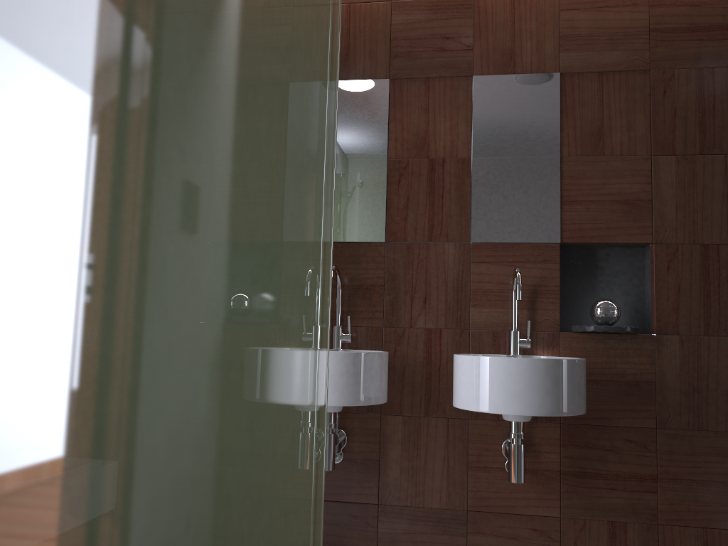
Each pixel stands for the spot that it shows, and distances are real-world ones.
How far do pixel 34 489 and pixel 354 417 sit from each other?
6.86 ft

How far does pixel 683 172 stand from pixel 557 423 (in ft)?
3.25

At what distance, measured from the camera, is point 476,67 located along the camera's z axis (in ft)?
7.82

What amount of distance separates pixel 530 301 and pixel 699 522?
35.9 inches

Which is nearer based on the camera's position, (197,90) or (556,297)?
(197,90)

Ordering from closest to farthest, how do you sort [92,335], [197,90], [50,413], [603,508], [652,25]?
[50,413]
[92,335]
[197,90]
[603,508]
[652,25]

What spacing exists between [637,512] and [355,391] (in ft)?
3.49

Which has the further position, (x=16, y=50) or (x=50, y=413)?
(x=50, y=413)

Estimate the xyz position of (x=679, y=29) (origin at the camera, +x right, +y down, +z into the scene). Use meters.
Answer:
(1.14, -0.88, 2.28)

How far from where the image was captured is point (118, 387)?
33cm

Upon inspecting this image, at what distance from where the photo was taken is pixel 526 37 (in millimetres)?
2364

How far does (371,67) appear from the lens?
2447mm

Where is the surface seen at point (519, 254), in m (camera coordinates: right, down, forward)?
(0.56, -0.07, 2.28)

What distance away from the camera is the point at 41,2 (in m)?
0.27

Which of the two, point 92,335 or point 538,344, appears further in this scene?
point 538,344

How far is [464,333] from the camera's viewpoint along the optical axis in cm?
228

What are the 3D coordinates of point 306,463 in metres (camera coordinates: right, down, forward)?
(-0.07, 0.22, 0.73)

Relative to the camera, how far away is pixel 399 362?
90.9 inches

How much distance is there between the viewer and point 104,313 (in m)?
0.32

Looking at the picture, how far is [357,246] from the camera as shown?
2.38 metres

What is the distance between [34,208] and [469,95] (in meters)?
2.27

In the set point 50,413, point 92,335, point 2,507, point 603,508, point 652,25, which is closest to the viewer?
point 2,507

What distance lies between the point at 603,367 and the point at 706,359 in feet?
1.10
